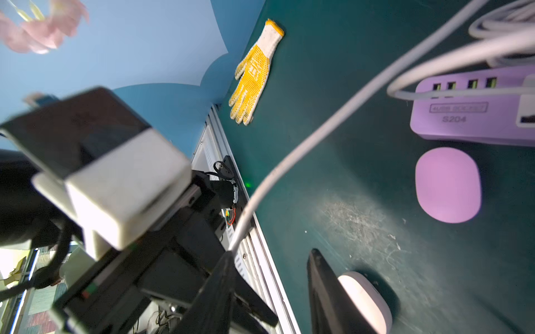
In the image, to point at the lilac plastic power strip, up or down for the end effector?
up
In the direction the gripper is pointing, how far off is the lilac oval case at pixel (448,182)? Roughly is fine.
7cm
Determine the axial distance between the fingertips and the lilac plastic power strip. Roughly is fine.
9cm
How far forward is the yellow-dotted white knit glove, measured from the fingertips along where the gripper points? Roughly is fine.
42cm
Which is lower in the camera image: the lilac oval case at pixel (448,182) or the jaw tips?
the jaw tips
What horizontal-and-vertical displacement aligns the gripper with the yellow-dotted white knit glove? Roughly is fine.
4cm to the left, then 6cm up
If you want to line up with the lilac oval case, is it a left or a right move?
right
